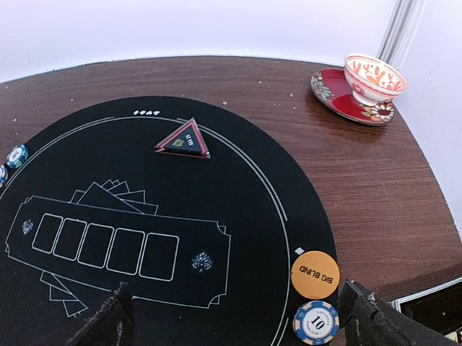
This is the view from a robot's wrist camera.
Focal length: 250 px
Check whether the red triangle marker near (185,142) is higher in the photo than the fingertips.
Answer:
Yes.
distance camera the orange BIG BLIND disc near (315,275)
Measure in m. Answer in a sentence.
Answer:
Along the camera's viewing axis, the orange BIG BLIND disc near (315,275) is 0.206 m out.
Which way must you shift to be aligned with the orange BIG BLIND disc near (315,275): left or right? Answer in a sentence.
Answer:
To reach the orange BIG BLIND disc near (315,275), the hand has to go right.
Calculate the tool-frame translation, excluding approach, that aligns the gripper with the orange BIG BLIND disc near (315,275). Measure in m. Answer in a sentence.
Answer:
The sideways and vertical offset from the gripper's axis to the orange BIG BLIND disc near (315,275) is 0.073 m right and 0.085 m down.
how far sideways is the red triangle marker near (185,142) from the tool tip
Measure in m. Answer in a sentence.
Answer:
Centering the tool tip on the red triangle marker near (185,142) calls for a sideways translation of 0.063 m left.
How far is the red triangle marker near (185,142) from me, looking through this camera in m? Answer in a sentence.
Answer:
The red triangle marker near (185,142) appears at a camera distance of 0.296 m.
